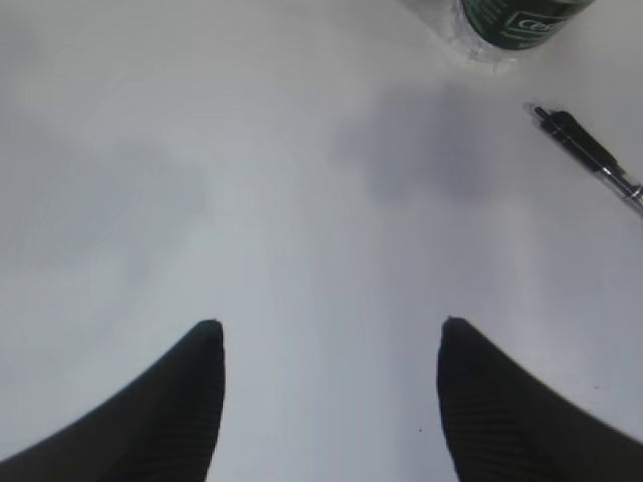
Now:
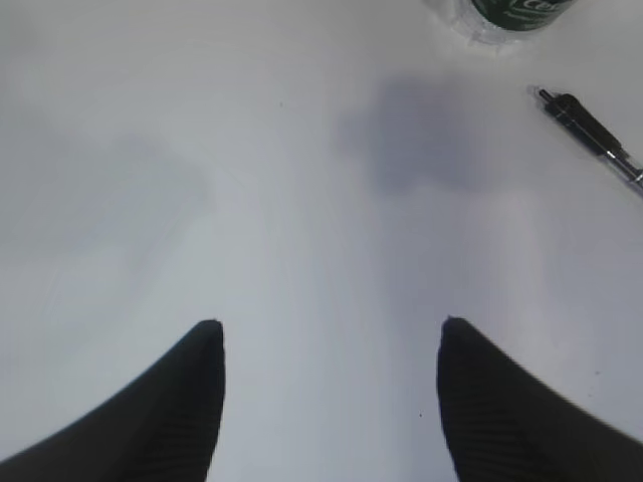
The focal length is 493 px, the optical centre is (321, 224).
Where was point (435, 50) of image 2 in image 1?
[433, 68]
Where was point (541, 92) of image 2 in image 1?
[536, 109]
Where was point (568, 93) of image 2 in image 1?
[563, 111]
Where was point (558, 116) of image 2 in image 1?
[554, 133]
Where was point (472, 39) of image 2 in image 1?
[469, 58]
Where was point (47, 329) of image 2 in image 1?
[48, 342]
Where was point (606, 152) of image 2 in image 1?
[602, 168]
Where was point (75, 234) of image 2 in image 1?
[77, 247]
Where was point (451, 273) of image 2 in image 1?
[450, 287]
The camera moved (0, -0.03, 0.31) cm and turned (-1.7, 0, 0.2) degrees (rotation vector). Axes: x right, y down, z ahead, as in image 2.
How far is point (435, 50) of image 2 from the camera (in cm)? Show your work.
Match in image 1: (433, 68)
Lens distortion: small
With the camera's turn undone = (433, 68) rotated by (1.7, 0, -0.2) degrees = (434, 51)
Disparity in x = 434 − 435 = -1 px, too small to triangulate
Estimated depth ≈ 29.0 cm
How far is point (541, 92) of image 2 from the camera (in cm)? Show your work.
Match in image 1: (536, 109)
Lens distortion: small
With the camera's turn undone = (536, 109) rotated by (1.7, 0, -0.2) degrees = (537, 93)
Disparity in x = 537 − 541 = -4 px, too small to triangulate
Estimated depth ≈ 29.0 cm
